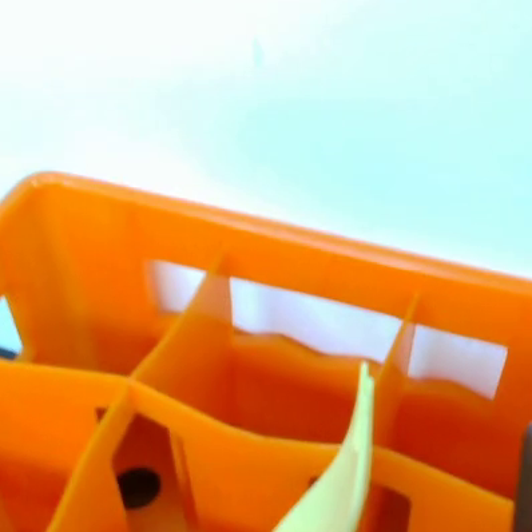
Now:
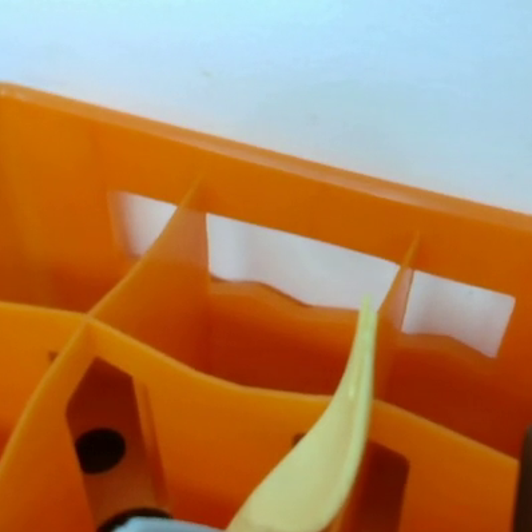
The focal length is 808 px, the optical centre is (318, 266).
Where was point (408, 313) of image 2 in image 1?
[412, 360]
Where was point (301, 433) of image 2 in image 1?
[314, 477]
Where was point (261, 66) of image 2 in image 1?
[275, 150]
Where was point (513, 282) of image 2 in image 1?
[506, 335]
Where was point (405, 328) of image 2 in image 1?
[410, 373]
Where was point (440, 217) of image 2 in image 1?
[436, 279]
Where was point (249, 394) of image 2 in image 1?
[269, 444]
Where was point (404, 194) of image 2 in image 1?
[404, 260]
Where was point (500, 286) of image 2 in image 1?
[494, 338]
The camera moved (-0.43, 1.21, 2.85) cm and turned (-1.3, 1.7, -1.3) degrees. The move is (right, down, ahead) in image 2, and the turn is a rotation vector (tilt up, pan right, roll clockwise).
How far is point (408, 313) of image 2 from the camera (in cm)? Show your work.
In image 1: (412, 360)
Lens distortion: small
Without the rotation = (412, 360) rotated by (1.3, -1.7, 1.3) degrees = (386, 343)
Disparity in y = 343 - 313 = 30 px
Pixels from centre = 343 - 266 = 77 px
Depth = (focal length × move down - pixels from centre × move ahead) / disparity = (808 × 1.21 - 77 × 2.85) / 30 = (977.68 - 219.45) / 30 = 758.23 / 30 = 25.3 cm
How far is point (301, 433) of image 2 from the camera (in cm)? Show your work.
In image 1: (314, 477)
Lens distortion: small
Without the rotation = (314, 477) rotated by (1.3, -1.7, 1.3) degrees = (286, 457)
Disparity in y = 457 - 433 = 24 px
Pixels from centre = 457 - 266 = 191 px
Depth = (focal length × move down - pixels from centre × move ahead) / disparity = (808 × 1.21 - 191 × 2.85) / 24 = (977.68 - 544.35) / 24 = 433.33 / 24 = 18.1 cm
